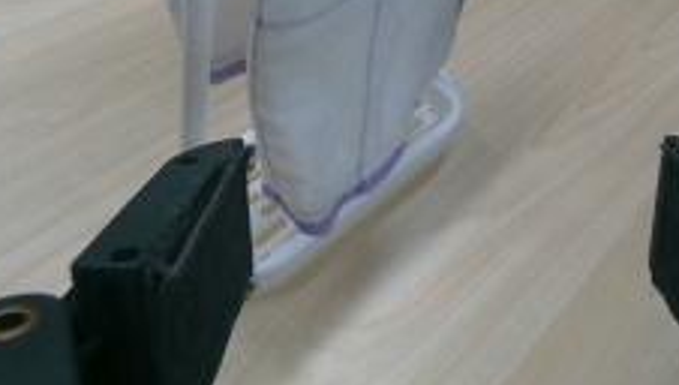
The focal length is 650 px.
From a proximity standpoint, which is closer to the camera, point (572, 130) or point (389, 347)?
point (389, 347)

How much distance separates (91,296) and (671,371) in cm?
29.3

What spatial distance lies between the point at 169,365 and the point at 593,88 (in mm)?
375

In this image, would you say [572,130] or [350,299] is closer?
[350,299]

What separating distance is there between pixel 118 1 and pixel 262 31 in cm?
23.2

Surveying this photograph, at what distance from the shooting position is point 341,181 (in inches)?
9.09

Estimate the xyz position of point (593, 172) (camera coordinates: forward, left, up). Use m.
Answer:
(0.352, -0.142, 0.011)

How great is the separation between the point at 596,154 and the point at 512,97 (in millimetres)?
58

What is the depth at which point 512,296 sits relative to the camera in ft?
0.985

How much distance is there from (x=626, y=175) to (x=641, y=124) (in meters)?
0.047

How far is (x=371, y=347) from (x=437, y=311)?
3.4 cm

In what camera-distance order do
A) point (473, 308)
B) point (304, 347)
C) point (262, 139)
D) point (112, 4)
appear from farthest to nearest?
point (112, 4) → point (473, 308) → point (304, 347) → point (262, 139)

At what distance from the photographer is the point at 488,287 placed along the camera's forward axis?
0.988 feet

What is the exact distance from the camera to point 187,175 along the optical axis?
88mm

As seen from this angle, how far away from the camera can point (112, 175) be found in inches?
11.90

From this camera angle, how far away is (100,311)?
0.230 feet

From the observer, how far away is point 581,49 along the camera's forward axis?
413 millimetres

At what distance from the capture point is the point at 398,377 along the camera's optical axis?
271mm

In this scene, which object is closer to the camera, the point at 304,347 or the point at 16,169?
the point at 304,347

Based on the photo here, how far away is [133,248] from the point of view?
7.2cm

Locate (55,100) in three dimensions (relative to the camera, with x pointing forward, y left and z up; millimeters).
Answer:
(320, 134, 44)

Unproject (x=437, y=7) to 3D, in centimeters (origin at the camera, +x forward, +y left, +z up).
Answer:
(22.4, -3.5, 6.5)

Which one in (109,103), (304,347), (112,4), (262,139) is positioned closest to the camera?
(262,139)
